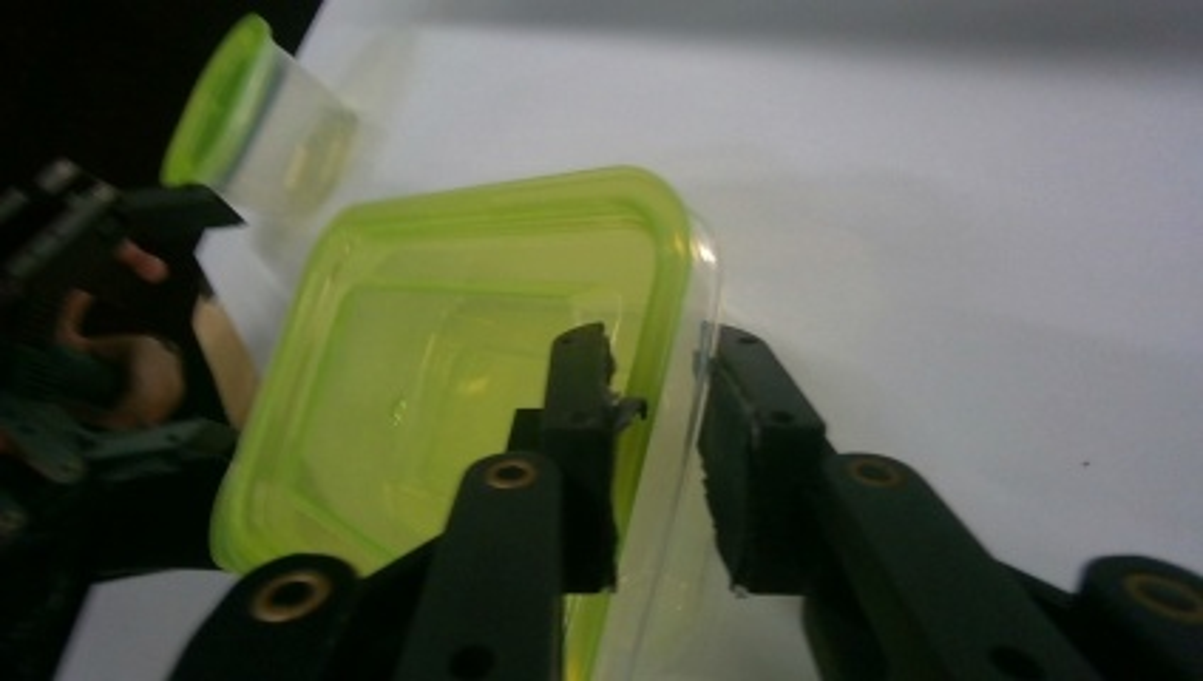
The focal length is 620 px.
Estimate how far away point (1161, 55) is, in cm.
11.1
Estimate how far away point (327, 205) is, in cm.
33.0
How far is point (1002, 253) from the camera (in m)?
0.118
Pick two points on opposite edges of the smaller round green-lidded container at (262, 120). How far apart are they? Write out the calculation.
True size ≈ 9.5 cm
Opposite edges: (194, 93), (347, 160)
Apparent size = √((347 - 194)² + (160 - 93)²) = 167 px
